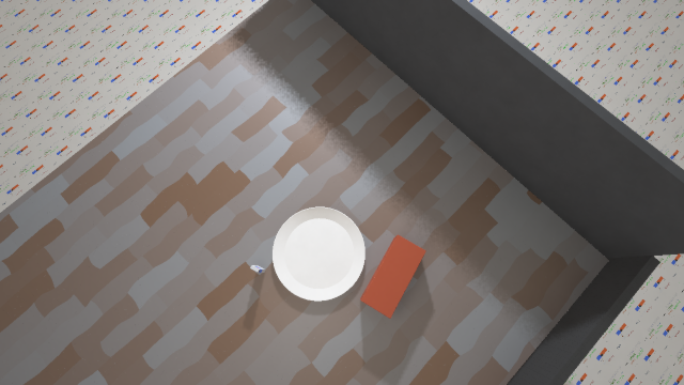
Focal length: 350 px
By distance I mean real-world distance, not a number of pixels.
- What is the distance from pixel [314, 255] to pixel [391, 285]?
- 201 millimeters
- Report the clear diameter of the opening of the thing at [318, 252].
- 221 millimeters
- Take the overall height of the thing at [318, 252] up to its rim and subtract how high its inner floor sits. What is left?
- 14 millimeters
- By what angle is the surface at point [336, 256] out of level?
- 0°
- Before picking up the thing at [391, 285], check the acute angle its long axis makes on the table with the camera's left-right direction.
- 59°
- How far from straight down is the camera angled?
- 14°
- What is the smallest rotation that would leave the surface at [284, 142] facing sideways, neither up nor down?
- 90°
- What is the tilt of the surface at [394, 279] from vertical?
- 90°
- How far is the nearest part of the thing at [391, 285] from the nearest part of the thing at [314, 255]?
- 28 millimeters
